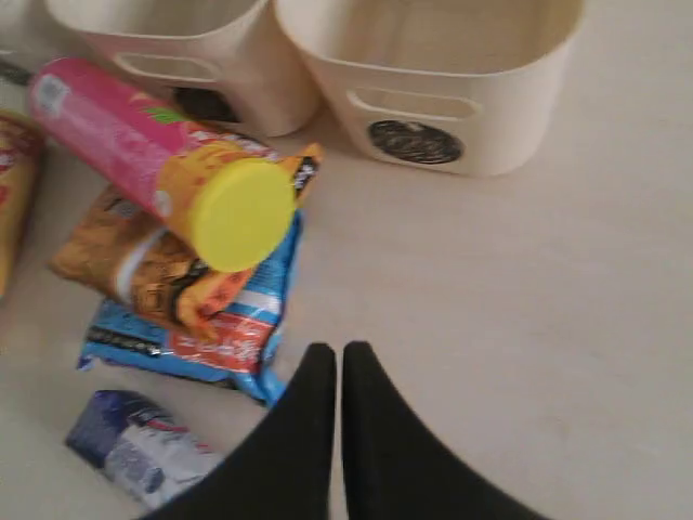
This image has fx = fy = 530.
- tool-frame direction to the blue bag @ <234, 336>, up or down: down
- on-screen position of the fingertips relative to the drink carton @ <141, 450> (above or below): above
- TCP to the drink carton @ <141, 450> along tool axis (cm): 17.9
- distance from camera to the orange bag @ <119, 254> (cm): 35.2
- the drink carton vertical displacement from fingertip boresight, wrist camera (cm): down by 17.9
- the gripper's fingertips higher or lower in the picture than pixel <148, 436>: higher
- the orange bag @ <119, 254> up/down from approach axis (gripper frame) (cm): down by 6.1
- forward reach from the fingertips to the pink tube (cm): 20.2
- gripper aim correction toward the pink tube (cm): left by 10.6 / up by 0.5
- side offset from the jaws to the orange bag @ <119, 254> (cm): left by 14.4
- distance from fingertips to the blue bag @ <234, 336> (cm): 25.0
